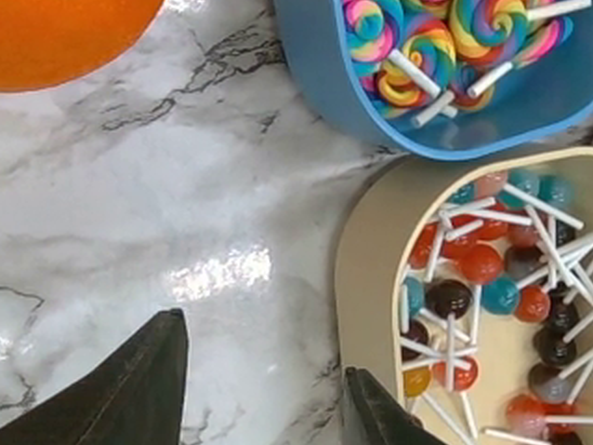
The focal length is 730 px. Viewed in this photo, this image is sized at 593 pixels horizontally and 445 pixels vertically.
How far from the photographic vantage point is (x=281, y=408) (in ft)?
0.793

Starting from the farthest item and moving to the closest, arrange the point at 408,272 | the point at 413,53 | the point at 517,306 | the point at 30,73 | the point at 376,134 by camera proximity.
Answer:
the point at 517,306, the point at 408,272, the point at 413,53, the point at 376,134, the point at 30,73

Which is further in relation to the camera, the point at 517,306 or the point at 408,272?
the point at 517,306

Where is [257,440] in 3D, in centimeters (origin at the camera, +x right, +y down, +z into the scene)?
(-1.3, 7.3, 24.0)

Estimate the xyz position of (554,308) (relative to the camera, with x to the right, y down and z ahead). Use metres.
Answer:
(0.095, 0.032, 0.266)

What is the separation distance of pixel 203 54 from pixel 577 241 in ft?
0.438

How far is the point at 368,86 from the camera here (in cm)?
21.9

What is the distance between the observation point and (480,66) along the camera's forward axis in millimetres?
225

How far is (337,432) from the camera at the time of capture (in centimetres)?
25.3

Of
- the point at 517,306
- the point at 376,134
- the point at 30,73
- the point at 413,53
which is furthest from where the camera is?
the point at 517,306

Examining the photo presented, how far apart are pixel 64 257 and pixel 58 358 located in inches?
1.17

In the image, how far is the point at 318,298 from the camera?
0.240 m

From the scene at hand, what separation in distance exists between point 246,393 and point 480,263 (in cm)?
8.9

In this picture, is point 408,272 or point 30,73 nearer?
point 30,73

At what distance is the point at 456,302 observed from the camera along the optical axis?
242mm

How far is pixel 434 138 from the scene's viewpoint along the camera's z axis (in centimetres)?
22.0

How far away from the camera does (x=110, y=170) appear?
0.204m

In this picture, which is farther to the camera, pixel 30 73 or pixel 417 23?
pixel 417 23

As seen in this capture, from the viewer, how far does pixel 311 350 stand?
242 millimetres

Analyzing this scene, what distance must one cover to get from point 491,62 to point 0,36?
14.4cm

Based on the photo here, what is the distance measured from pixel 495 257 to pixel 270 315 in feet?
0.258

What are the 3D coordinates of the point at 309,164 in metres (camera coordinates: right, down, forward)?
(0.004, -0.017, 0.229)

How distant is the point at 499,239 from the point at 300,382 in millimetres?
86
